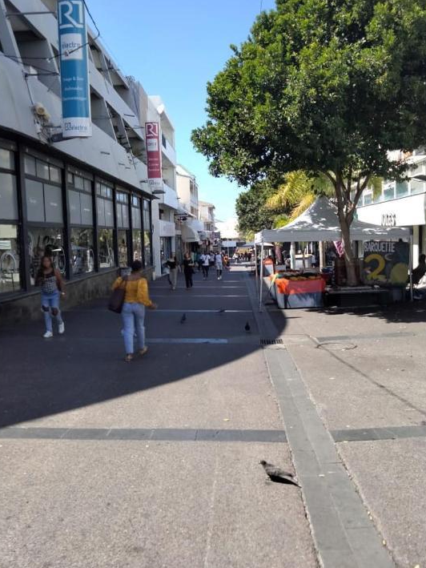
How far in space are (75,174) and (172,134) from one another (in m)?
32.1

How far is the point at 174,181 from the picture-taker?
47502 millimetres

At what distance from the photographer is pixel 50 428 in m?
5.37

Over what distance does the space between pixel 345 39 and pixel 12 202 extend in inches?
340

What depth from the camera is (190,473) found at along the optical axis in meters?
4.24

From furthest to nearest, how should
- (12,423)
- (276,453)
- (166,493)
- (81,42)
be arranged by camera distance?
(81,42) > (12,423) > (276,453) > (166,493)

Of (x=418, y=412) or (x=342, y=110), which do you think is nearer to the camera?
(x=418, y=412)

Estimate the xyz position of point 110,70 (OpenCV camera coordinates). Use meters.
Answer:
(-4.95, -10.38, 25.20)

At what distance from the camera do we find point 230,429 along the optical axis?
5237 millimetres

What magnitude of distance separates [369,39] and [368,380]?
25.5ft

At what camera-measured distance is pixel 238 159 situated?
1320 cm

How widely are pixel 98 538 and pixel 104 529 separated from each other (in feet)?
0.34

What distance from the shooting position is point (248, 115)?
12.4m

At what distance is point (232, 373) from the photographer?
24.8 ft

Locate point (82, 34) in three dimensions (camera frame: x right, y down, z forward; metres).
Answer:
(-3.33, -6.41, 13.30)

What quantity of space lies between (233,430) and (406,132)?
8773mm

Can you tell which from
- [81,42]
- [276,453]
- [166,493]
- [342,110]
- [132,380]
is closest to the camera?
[166,493]

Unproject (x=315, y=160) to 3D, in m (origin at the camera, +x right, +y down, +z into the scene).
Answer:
(2.32, -2.80, 11.78)

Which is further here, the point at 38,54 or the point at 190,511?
the point at 38,54

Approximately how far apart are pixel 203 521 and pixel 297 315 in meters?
10.5

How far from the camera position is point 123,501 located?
380 centimetres

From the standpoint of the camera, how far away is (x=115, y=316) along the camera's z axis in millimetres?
13713

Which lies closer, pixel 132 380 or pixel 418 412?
pixel 418 412
